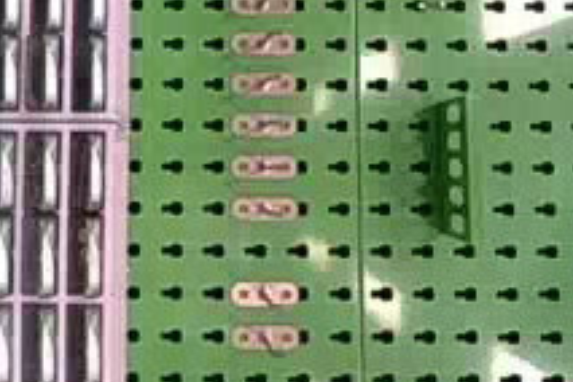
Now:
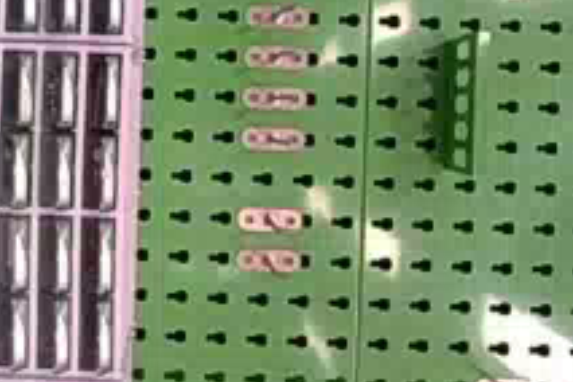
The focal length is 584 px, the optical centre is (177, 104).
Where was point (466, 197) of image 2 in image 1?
[467, 263]
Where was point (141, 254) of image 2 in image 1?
[131, 335]
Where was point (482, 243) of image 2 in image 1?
[487, 311]
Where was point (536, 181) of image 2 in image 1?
[537, 244]
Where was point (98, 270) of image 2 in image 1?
[85, 360]
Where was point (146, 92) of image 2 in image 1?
[133, 166]
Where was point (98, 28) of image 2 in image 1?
[80, 105]
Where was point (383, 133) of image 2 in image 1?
[377, 199]
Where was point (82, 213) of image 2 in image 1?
[66, 300]
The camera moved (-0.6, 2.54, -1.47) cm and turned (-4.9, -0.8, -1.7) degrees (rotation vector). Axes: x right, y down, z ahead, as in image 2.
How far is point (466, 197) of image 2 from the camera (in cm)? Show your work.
Same point in image 1: (467, 263)
Lens distortion: small
With the camera's turn undone = (467, 263) rotated by (4.9, 0.8, 1.7) degrees = (467, 220)
Parallax in y = 220 − 197 = 23 px
Pixels from centre = 220 − 104 = 116 px
Depth = (focal length × move down − pixels from centre × move ahead) / parallax = (584 × 2.54 − 116 × (-1.47)) / 23 = (1483.36 − (-170.52)) / 23 = 1653.88 / 23 = 71.9 cm
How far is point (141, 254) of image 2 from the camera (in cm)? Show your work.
Same point in image 1: (131, 335)
Lens distortion: small
With the camera's turn undone = (131, 335) rotated by (4.9, 0.8, 1.7) degrees = (135, 278)
Parallax in y = 278 − 254 = 24 px
Pixels from centre = 278 − 104 = 174 px
Depth = (focal length × move down − pixels from centre × move ahead) / parallax = (584 × 2.54 − 174 × (-1.47)) / 24 = (1483.36 − (-255.78)) / 24 = 1739.14 / 24 = 72.5 cm
